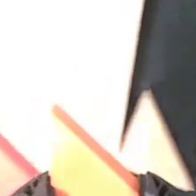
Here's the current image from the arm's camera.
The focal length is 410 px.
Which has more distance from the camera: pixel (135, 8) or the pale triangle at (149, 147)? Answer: Farther: the pale triangle at (149, 147)
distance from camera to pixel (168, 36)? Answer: Somewhere near 15.6 cm.
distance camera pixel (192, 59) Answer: Roughly 15.9 cm.
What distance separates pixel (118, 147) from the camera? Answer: About 17.0 cm.
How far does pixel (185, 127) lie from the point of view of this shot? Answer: Maybe 17.0 cm.
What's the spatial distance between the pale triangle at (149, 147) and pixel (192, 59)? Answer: 4.0 cm or so.
